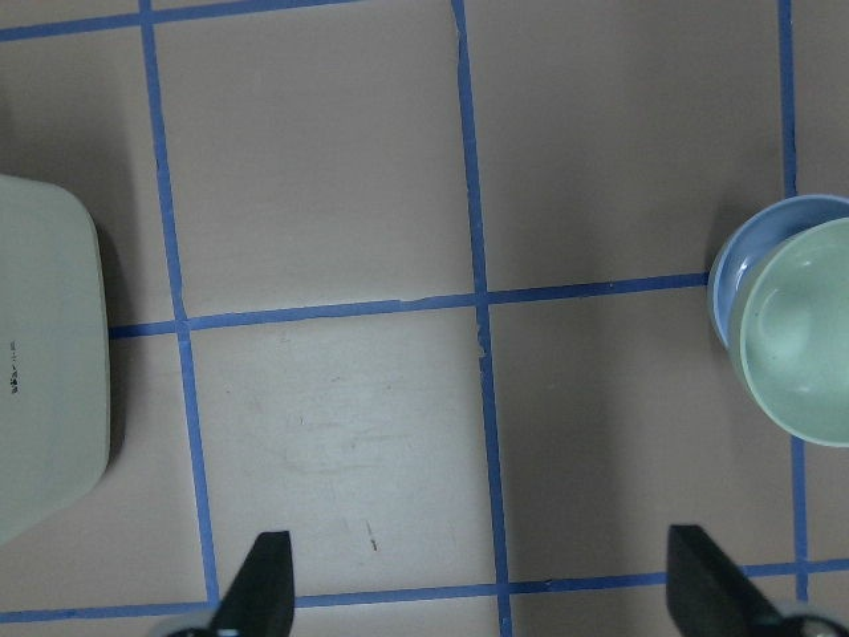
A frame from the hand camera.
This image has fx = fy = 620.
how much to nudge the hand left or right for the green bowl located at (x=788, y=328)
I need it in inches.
10.1 in right

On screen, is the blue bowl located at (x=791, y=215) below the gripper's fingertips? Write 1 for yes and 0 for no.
0

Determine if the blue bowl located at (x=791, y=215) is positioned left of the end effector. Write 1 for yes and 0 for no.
0

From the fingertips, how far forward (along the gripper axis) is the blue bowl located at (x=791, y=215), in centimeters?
28.5 cm

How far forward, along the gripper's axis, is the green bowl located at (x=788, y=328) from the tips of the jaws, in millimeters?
309 mm

